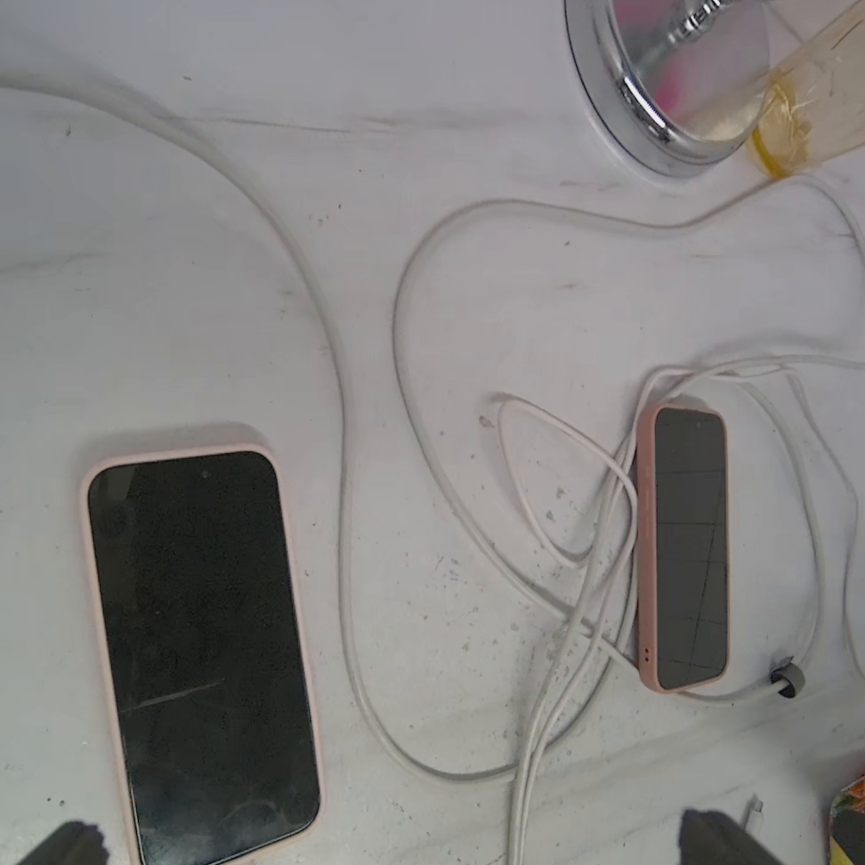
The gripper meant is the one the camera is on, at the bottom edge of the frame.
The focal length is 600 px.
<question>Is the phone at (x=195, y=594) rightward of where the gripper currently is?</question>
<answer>no</answer>
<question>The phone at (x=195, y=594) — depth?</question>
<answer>About 23.1 cm.</answer>
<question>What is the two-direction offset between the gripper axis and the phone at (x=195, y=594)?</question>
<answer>Left: 6.5 cm, then down: 4.7 cm.</answer>
